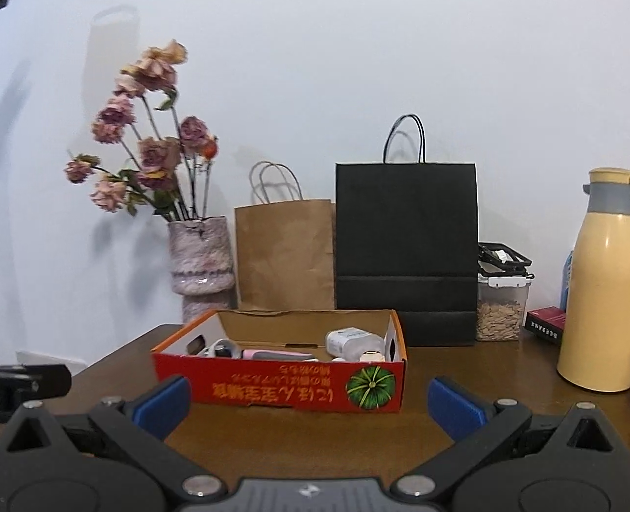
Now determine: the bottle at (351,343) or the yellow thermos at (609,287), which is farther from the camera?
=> bottle
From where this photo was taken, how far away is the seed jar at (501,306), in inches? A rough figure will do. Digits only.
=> 24
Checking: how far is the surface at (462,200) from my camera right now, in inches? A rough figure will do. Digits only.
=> 23
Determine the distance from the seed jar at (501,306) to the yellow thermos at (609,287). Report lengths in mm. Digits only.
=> 250
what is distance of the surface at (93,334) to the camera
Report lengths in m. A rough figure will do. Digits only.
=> 0.90
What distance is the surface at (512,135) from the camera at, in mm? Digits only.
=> 662
